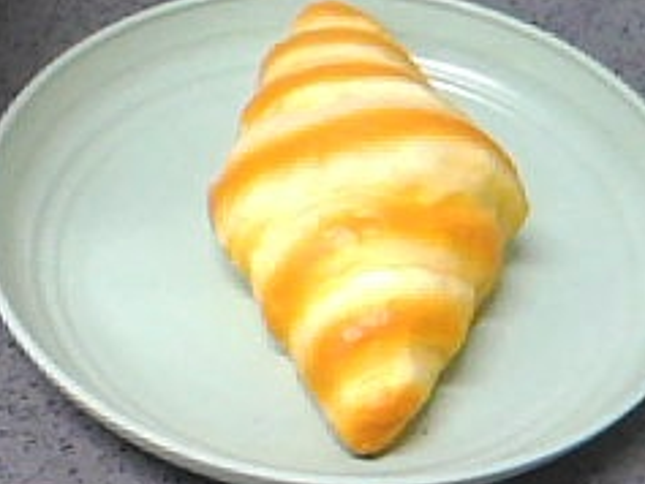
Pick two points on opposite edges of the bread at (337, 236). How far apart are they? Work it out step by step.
Actual span: about 7.1 cm
Edges: (262, 310), (463, 114)
Apparent span = sqrt((463 - 262)^2 + (310 - 114)^2) = 281 px
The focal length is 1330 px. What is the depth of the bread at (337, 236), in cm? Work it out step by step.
Distance = focal length * actual span / apparent span = 1330 * 7.1 / 281 = 33.6 cm
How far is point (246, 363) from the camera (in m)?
0.348
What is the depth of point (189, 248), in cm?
37.4
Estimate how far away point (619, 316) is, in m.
0.350
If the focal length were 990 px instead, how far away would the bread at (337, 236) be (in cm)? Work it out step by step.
Distance = focal length * actual span / apparent span = 990 * 7.1 / 281 = 25.0 cm
